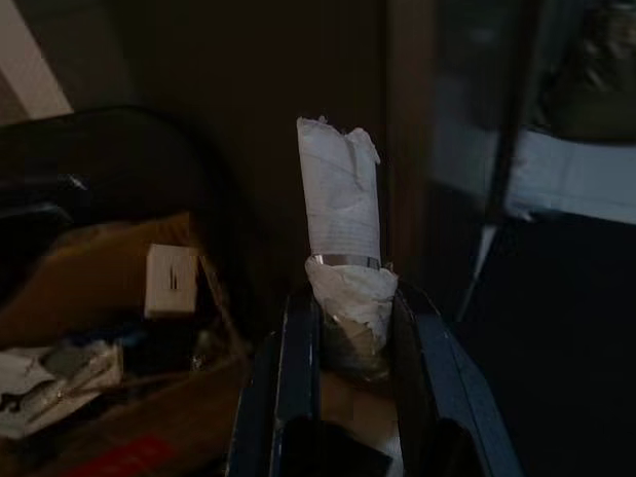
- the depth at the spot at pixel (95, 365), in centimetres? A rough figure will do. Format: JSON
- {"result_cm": 51}
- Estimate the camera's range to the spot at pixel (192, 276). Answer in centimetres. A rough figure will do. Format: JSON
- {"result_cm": 59}
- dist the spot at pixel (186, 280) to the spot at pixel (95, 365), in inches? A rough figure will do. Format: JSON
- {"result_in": 6}
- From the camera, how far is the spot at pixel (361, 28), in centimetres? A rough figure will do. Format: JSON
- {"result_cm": 41}
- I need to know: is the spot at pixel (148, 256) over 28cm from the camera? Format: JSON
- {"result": true}
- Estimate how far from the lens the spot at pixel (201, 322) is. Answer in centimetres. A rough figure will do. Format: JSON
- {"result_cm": 58}
